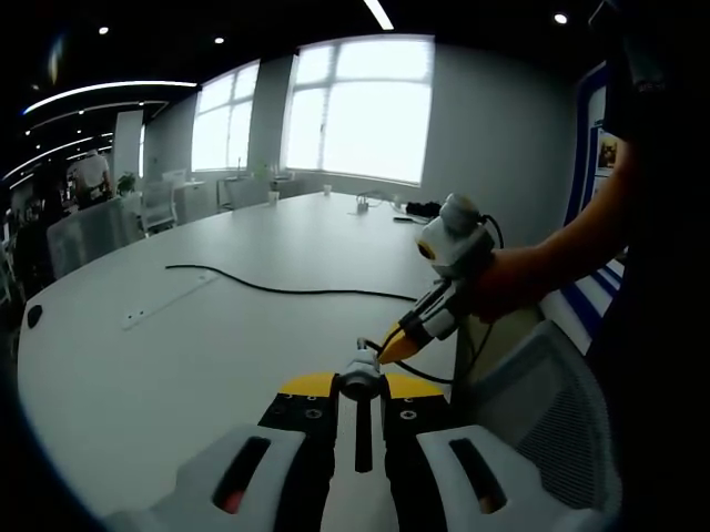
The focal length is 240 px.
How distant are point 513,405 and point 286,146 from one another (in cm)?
337.0

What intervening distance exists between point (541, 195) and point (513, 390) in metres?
2.386

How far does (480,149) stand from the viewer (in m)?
1.863

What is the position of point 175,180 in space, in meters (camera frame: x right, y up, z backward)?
(-2.627, 1.274, -2.422)

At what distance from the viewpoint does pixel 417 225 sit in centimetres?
124.4

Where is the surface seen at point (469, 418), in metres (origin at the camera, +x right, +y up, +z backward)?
(0.172, -0.233, -0.281)

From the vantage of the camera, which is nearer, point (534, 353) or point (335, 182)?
point (534, 353)

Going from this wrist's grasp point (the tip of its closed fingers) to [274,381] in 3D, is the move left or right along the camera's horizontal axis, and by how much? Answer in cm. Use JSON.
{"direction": "left", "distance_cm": 12.5}

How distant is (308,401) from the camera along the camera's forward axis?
3.20 inches

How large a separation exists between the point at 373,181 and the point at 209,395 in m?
2.525

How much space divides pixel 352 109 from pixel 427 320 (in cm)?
281.4

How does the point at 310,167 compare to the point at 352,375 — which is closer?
the point at 352,375

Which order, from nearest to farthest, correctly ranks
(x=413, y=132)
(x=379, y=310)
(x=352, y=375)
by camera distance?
1. (x=352, y=375)
2. (x=379, y=310)
3. (x=413, y=132)

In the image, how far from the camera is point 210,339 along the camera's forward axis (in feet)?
1.111

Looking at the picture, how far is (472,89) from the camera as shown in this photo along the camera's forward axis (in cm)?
163.1

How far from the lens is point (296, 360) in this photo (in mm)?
340

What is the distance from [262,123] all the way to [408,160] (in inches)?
86.65

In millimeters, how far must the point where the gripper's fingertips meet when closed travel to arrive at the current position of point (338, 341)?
288

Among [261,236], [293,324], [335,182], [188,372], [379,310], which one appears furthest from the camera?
[335,182]

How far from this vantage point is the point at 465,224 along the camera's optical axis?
21.7 cm

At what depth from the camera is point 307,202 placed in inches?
60.40

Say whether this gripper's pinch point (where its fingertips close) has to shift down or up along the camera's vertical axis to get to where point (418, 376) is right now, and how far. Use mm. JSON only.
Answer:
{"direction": "down", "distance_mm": 110}

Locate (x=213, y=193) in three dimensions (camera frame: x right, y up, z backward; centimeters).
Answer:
(-234.5, 121.7, -311.7)

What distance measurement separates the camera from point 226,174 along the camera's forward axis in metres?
3.284

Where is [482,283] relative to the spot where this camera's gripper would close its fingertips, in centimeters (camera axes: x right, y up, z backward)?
(12.2, 4.4, -10.1)

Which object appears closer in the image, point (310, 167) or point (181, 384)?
point (181, 384)

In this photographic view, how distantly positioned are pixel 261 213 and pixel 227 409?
43.66 inches
